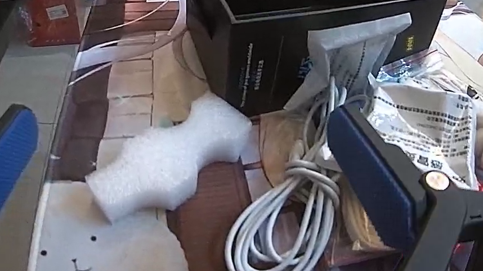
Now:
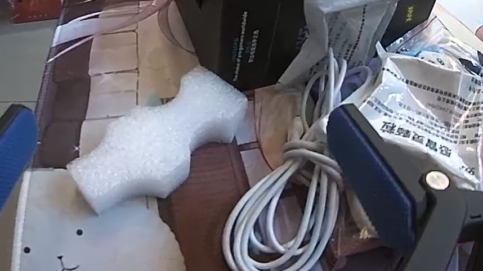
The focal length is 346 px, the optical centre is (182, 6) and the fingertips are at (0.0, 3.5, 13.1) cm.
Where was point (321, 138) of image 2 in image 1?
[319, 160]
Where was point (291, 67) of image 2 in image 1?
[295, 95]
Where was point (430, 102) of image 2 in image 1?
[420, 122]
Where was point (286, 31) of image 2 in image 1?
[290, 62]
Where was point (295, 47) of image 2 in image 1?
[299, 76]
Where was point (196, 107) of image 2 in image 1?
[204, 128]
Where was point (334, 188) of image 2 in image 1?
[330, 205]
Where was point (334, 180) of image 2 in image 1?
[330, 197]
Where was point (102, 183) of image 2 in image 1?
[116, 193]
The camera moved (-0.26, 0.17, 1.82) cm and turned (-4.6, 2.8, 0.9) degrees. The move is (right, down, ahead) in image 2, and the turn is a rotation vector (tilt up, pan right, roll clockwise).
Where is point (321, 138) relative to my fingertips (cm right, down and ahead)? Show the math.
Match in image 1: (319, 160)
Lens distortion: too large to triangulate
Depth ≈ 14.2 cm
Right of the camera ≈ 6.4 cm
Down from the camera ≈ 6.1 cm
Offset = (right, down, depth) − fingertips = (6.4, 6.1, 14.2) − (0.0, 3.5, 13.1) = (6.4, 2.6, 1.1) cm
Between the fingers? no
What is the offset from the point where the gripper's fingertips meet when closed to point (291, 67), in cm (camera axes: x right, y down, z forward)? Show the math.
Match in image 1: (295, 95)
Lens distortion: too large to triangulate
Depth ≈ 19.0 cm
Right of the camera ≈ 6.3 cm
Down from the camera ≈ 3.6 cm
Offset = (right, down, depth) − fingertips = (6.3, 3.6, 19.0) − (0.0, 3.5, 13.1) = (6.3, 0.1, 5.9) cm
Between the fingers? no
